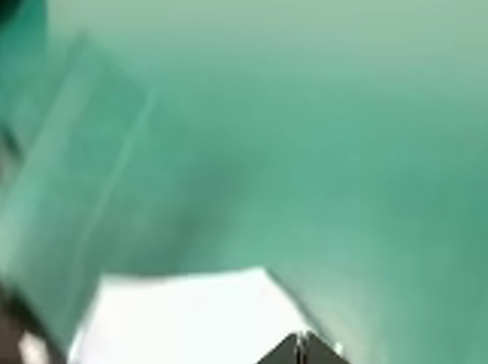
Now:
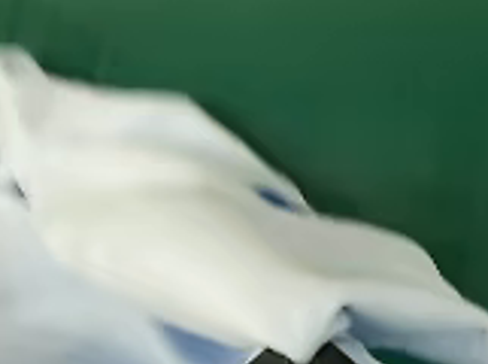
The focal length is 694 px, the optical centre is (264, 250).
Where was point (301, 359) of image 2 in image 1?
moved
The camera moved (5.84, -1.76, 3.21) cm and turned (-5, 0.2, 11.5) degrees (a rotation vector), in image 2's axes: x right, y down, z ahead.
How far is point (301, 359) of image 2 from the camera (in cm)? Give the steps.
Same point in image 1: it moved, so can't triangulate
Estimated depth ~ 15.0 cm
